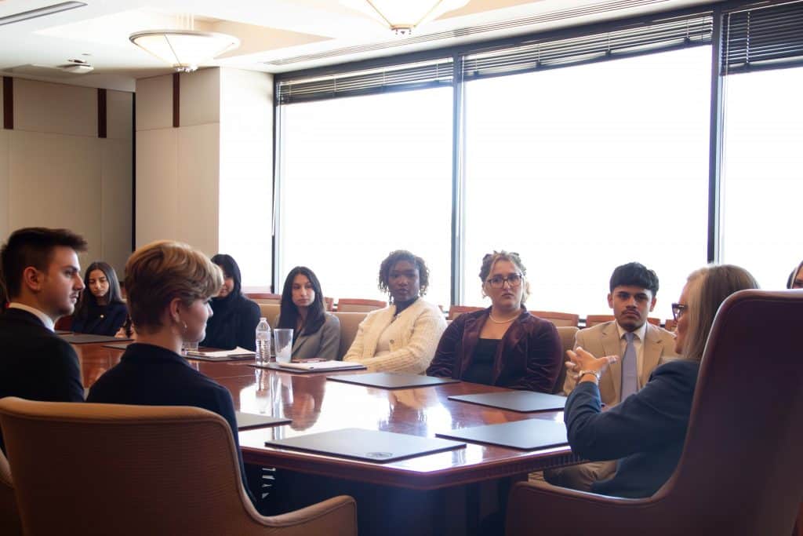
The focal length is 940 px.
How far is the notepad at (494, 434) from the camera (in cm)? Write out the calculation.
Opposite edges: (440, 437), (560, 421)
Physical span ≈ 33.4 cm
Span in pixels = √((560 - 440)² + (437 - 421)²) = 121 px
Distance from the camera = focal length · physical span / span in pixels = 940 · 33.4 / 121 = 259.5 cm
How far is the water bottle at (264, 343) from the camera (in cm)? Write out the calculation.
Opposite edges: (262, 317), (262, 363)
Physical span ≈ 22.7 cm
Span in pixels = 363 - 317 = 46 px
Distance from the camera = focal length · physical span / span in pixels = 940 · 22.7 / 46 = 463.9 cm
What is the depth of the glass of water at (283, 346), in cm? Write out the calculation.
Opposite edges: (283, 328), (283, 363)
Physical span ≈ 16.1 cm
Span in pixels = 363 - 328 = 35 px
Distance from the camera = focal length · physical span / span in pixels = 940 · 16.1 / 35 = 432.4 cm
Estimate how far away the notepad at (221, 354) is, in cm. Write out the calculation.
Opposite edges: (186, 355), (255, 354)
Physical span ≈ 34.4 cm
Span in pixels = √((255 - 186)² + (355 - 354)²) = 69 px
Distance from the camera = focal length · physical span / span in pixels = 940 · 34.4 / 69 = 468.6 cm
